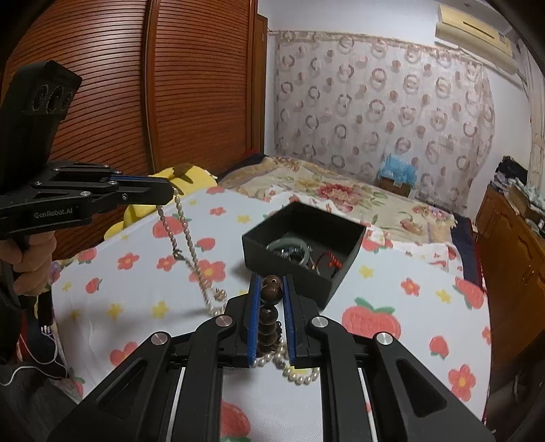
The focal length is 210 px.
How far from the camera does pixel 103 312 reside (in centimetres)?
20.5

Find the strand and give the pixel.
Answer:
(186, 235)

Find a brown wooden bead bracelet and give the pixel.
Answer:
[271,296]

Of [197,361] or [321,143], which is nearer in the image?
[197,361]

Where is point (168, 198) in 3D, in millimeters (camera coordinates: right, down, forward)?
(-79, -24, 146)

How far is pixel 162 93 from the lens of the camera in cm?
69.9

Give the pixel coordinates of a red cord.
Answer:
[329, 262]

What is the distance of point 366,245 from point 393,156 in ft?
5.980

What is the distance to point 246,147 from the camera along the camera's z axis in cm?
135.2

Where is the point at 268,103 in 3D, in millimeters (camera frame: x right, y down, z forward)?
(-35, -1425, 2060)

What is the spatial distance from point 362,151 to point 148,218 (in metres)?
1.977

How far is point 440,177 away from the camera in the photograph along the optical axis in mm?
1435

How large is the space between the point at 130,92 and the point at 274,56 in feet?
6.043

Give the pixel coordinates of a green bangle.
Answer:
[289, 242]

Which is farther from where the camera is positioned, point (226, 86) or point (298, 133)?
point (298, 133)

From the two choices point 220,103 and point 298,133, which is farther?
point 298,133

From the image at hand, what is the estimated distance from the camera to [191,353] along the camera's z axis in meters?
0.059

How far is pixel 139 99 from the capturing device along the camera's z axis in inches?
25.48

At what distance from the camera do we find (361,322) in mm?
217

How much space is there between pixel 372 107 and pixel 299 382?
209.5cm

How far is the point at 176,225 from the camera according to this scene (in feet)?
1.251
